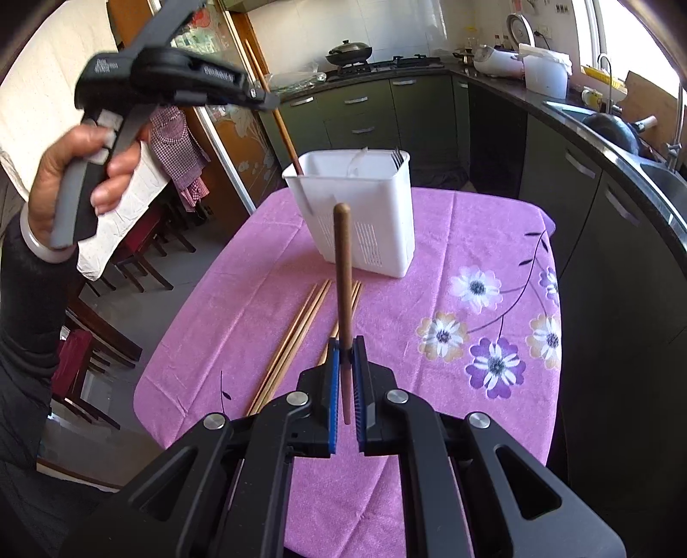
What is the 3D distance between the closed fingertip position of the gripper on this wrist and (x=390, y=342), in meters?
0.18

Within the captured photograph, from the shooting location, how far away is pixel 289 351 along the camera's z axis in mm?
326

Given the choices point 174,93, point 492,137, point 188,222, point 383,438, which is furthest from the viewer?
point 188,222

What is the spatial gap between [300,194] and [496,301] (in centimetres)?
27.7

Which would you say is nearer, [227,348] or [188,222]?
[227,348]

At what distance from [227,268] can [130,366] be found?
1.61 metres

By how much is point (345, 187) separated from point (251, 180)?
138.6 centimetres

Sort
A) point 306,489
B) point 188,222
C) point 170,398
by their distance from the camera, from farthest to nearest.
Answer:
point 188,222
point 170,398
point 306,489

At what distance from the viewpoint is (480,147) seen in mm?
1141

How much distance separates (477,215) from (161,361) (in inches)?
23.51

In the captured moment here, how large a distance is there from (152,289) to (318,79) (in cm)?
204.4

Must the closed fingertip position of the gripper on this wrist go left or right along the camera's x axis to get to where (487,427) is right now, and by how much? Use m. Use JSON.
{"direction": "right", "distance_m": 0.042}

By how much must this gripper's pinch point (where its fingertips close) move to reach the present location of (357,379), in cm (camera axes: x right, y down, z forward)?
(0.5, -0.2, -3.8)

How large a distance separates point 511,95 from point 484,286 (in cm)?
87.6

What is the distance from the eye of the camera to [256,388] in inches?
12.00

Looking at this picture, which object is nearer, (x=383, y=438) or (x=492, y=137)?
(x=383, y=438)

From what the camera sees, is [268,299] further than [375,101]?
No

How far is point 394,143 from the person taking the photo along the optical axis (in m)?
1.61

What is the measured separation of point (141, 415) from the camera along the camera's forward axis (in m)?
0.31

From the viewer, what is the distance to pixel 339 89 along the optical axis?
1312 millimetres

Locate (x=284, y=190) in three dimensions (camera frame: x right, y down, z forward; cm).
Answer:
(-13.8, -22.5, 60.4)

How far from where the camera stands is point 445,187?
1.61m

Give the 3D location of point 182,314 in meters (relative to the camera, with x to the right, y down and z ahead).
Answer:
(-0.293, 0.058, 0.426)

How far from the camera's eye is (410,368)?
0.28m

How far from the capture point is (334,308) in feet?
1.15

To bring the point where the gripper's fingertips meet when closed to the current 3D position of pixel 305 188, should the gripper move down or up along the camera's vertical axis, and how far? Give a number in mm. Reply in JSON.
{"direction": "up", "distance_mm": 146}

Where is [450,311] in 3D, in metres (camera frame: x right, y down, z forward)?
(0.134, 0.034, 0.304)
